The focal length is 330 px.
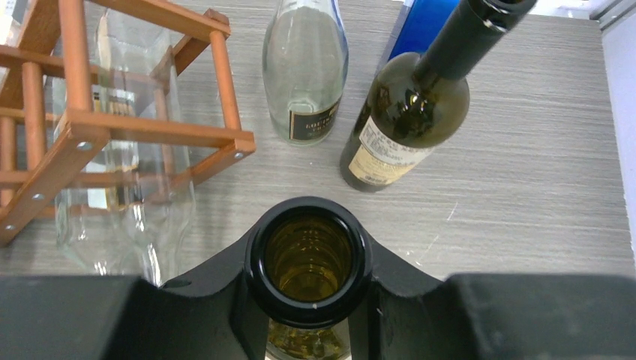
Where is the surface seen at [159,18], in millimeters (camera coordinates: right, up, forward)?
(-118, 126, 245)

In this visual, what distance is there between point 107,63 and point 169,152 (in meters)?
0.105

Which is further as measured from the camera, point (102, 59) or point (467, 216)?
point (467, 216)

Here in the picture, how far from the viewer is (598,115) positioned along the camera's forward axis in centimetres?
45.8

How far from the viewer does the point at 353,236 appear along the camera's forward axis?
3.70 inches

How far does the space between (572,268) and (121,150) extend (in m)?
0.520

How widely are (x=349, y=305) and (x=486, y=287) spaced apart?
0.187 ft

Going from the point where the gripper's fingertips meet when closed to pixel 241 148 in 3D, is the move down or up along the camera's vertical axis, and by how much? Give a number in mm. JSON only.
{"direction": "up", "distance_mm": 46}

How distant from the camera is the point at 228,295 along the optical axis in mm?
67

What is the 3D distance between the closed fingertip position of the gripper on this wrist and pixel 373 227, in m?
0.271

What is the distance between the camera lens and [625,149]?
0.448 meters

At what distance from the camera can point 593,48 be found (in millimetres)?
484

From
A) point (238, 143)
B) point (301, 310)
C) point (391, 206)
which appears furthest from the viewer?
point (391, 206)

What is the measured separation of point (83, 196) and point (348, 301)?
0.990 ft

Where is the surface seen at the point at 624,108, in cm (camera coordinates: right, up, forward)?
(44.3, 10.8, 45.8)

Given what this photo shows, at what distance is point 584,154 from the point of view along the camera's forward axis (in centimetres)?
44.3

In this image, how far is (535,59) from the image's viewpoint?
47.5cm

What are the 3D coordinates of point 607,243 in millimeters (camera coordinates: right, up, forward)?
(380, -77, 416)

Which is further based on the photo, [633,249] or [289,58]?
[633,249]

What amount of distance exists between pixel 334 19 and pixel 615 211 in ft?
1.494

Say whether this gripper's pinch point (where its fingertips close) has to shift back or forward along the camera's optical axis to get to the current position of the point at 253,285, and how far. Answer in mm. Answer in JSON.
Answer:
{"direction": "back", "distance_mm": 62}

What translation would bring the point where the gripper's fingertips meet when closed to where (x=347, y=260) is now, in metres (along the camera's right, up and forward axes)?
(0.013, -0.005, -0.051)

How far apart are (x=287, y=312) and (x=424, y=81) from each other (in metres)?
0.177

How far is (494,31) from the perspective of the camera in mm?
149

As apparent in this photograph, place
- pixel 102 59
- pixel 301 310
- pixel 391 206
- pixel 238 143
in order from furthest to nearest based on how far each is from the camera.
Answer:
pixel 391 206, pixel 102 59, pixel 238 143, pixel 301 310

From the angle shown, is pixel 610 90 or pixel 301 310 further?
pixel 610 90

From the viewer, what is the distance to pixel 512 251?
0.408m
